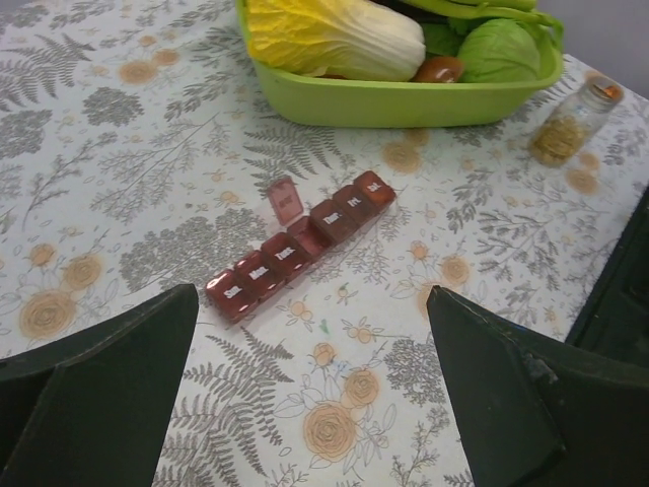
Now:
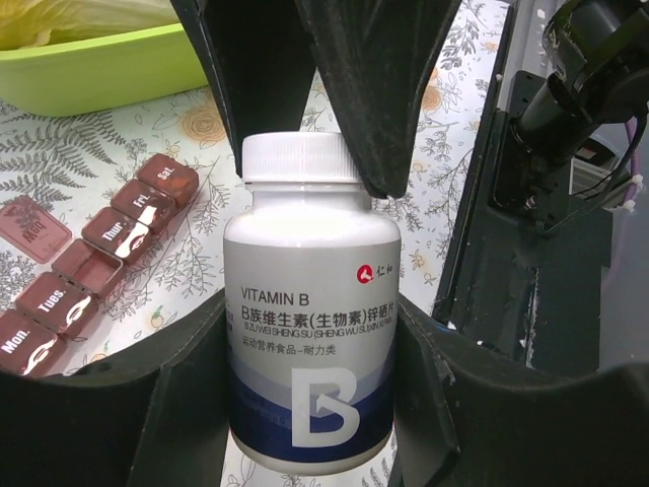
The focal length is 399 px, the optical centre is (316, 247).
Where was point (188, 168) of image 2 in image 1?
[389, 188]
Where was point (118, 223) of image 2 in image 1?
[335, 213]
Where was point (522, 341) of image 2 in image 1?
hidden
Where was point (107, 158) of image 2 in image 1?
[326, 163]
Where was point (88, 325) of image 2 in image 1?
[296, 279]
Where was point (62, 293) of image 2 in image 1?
[292, 250]
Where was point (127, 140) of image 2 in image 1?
[342, 153]
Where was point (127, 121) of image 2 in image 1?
[344, 139]
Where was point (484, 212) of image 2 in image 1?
[616, 295]
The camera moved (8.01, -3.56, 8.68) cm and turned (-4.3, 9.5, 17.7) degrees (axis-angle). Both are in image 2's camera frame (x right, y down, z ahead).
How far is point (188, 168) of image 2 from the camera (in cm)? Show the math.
Match in image 1: (389, 188)
Lens distortion: small
With the camera's turn undone = (389, 188) rotated by (4.3, -9.5, -17.7) degrees = (298, 149)
Shift in x = 298 - 188 = 110 px
Pixels from centre = 298 - 316 = -18 px
Depth = (focal length * move right - pixels from centre * move ahead) / shift = (399 * 8.01 - (-18) * 8.68) / 110 = (3195.99 - (-156.24)) / 110 = 3352.23 / 110 = 30.5 cm
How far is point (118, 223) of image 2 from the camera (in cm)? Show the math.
Match in image 1: (335, 213)
Lens distortion: small
With the camera's turn undone = (335, 213) rotated by (4.3, -9.5, -17.7) degrees = (253, 189)
Shift in x = 253 - 118 = 135 px
Pixels from centre = 253 - 316 = -63 px
Depth = (focal length * move right - pixels from centre * move ahead) / shift = (399 * 8.01 - (-63) * 8.68) / 135 = (3195.99 - (-546.84)) / 135 = 3742.83 / 135 = 27.7 cm
